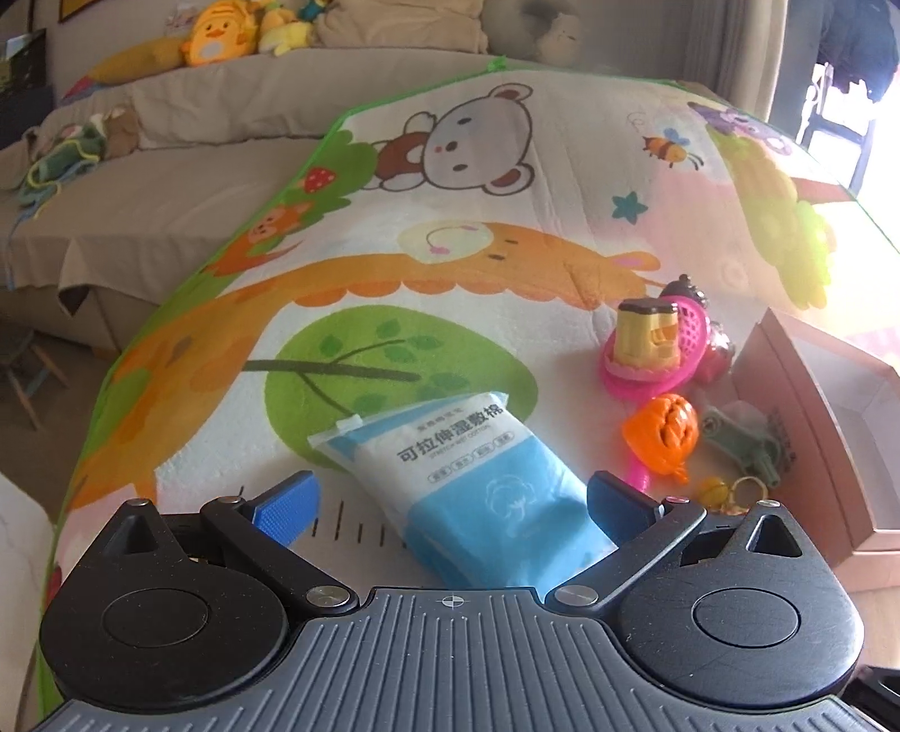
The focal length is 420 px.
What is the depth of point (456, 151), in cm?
55.6
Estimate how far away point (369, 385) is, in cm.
23.9
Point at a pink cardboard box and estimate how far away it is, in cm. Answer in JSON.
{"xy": [810, 379], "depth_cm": 18.6}
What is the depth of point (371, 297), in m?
0.302
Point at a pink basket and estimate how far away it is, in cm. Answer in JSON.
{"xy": [639, 389], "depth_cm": 23.0}
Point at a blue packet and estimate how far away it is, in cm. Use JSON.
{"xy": [482, 501], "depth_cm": 14.2}
